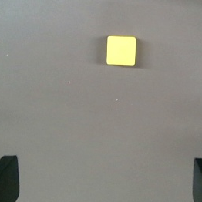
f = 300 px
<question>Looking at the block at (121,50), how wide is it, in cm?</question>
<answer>5.1 cm</answer>
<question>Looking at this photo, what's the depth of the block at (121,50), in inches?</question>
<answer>20.6 in</answer>
